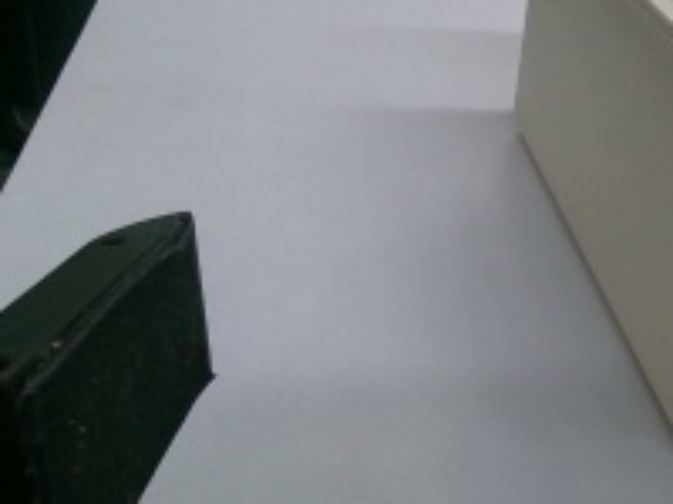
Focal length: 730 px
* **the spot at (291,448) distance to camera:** 16.6 cm.
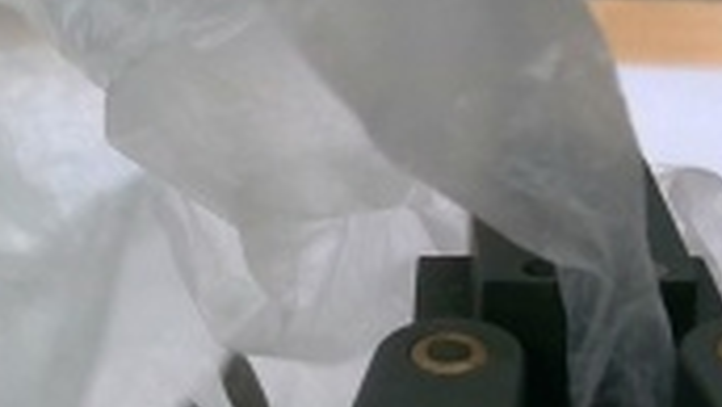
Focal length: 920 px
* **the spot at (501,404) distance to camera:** 6.7 cm.
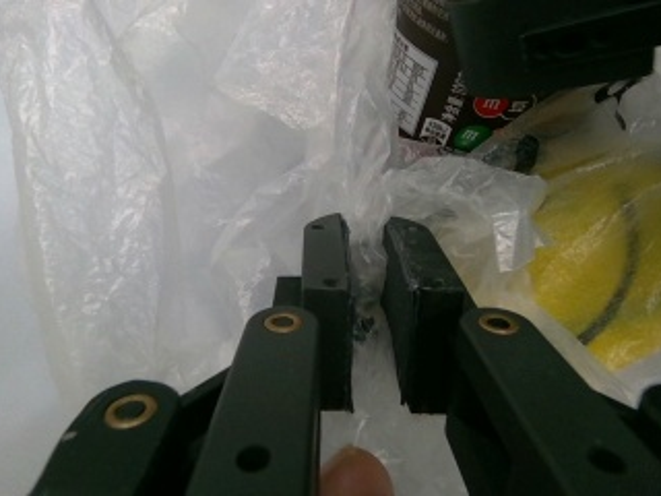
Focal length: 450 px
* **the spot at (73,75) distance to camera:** 14.2 cm.
